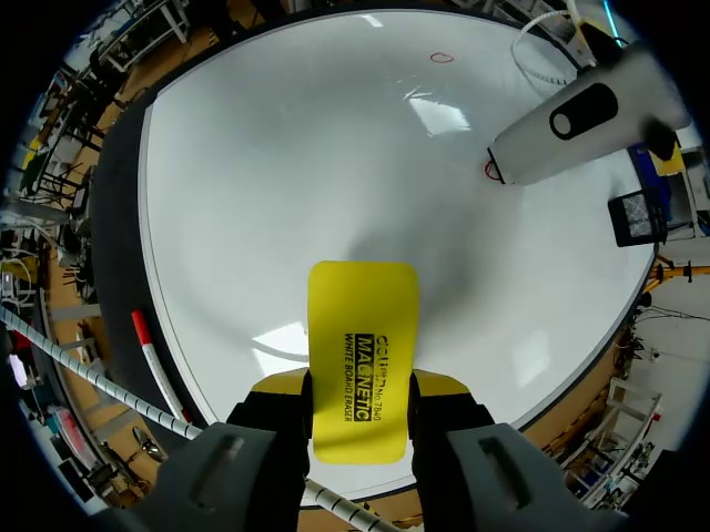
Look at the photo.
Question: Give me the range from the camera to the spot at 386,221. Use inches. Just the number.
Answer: 6.8

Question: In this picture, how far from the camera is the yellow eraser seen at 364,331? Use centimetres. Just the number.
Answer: 9.2

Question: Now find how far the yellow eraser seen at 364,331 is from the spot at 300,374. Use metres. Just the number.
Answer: 0.033

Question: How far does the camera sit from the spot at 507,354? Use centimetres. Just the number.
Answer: 17.3

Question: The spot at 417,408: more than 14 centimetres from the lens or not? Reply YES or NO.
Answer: NO.

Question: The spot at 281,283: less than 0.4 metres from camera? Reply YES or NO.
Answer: YES.

